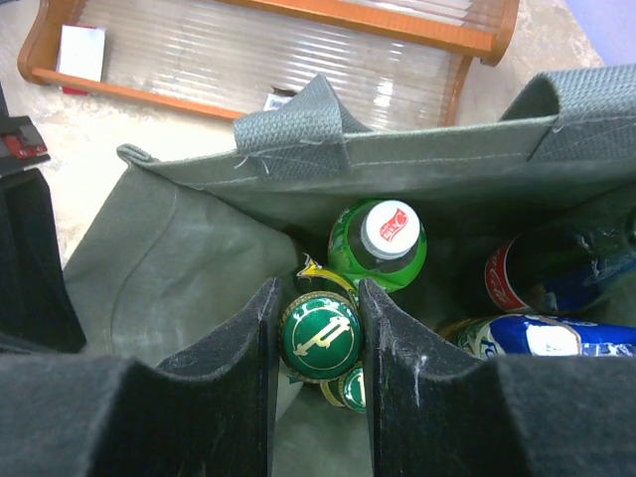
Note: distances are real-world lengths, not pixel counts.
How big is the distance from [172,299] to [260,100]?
32.5cm

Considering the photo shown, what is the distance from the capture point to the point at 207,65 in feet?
1.559

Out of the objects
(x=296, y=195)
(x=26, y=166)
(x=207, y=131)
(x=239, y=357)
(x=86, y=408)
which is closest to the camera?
(x=86, y=408)

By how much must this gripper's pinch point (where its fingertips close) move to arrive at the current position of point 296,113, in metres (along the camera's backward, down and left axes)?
(-0.002, -0.066, 0.010)

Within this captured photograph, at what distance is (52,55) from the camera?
0.458 metres

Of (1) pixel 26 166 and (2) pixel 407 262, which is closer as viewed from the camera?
(1) pixel 26 166

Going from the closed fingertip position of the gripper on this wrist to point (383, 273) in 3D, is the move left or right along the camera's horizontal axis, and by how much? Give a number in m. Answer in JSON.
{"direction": "right", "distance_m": 0.037}

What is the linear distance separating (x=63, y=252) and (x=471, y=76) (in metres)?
0.524

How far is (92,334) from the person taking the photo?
0.571 ft

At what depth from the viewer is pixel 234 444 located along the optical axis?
2.64 inches

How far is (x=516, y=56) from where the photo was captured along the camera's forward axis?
19.15 inches

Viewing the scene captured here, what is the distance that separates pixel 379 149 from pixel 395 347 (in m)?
0.104

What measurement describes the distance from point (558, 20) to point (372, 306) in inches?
22.54

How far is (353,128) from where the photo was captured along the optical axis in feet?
0.558

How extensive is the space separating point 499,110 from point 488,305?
0.264 m

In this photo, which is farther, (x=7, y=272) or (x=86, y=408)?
(x=7, y=272)

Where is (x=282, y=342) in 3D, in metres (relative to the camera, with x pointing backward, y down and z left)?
(-0.118, 0.030, 0.013)

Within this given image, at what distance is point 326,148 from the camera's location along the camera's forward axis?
16.0cm

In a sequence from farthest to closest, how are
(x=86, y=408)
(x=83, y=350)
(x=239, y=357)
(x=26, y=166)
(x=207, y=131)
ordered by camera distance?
(x=207, y=131), (x=83, y=350), (x=26, y=166), (x=239, y=357), (x=86, y=408)

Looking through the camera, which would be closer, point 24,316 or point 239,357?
point 239,357

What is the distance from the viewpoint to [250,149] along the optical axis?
0.158 metres

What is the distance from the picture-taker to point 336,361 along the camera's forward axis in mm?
117

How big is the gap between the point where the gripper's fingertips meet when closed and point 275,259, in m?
0.119

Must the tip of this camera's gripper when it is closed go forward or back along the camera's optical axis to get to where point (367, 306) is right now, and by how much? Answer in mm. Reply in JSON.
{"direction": "back", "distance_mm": 36}

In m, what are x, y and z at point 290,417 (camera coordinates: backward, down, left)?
(-0.313, 0.140, 0.027)

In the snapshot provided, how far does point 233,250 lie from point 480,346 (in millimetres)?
168

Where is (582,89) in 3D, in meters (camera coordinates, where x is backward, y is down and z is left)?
(-0.144, -0.057, -0.096)
